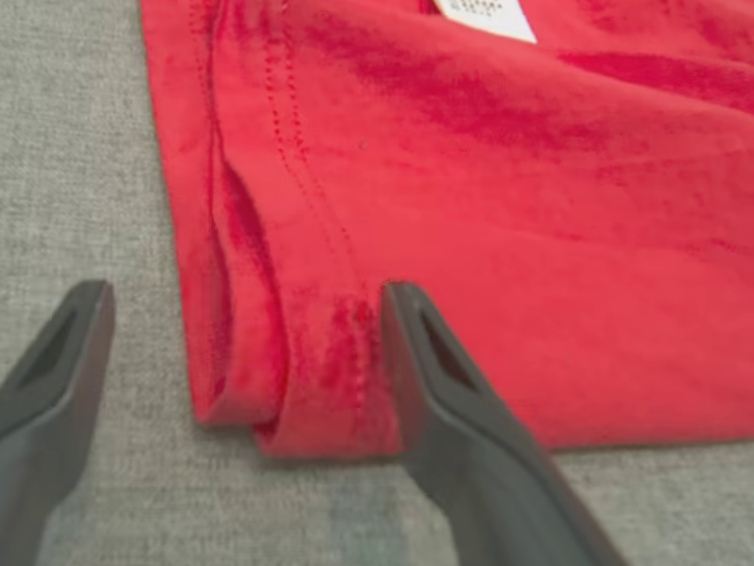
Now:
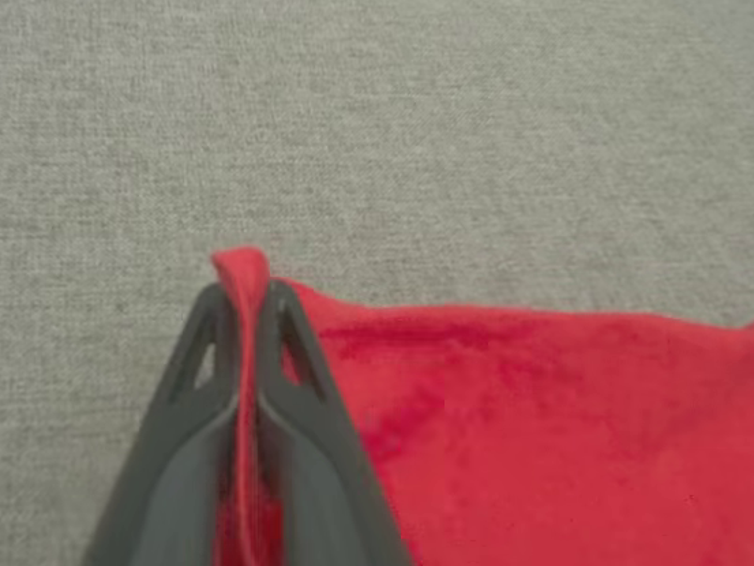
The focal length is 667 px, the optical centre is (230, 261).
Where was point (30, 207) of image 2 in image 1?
out of view
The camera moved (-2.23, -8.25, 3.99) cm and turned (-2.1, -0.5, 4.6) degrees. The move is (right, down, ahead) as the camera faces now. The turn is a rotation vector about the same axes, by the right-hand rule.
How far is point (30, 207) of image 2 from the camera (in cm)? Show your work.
Same point in image 1: out of view, so can't triangulate
Estimated depth ≈ 14.4 cm
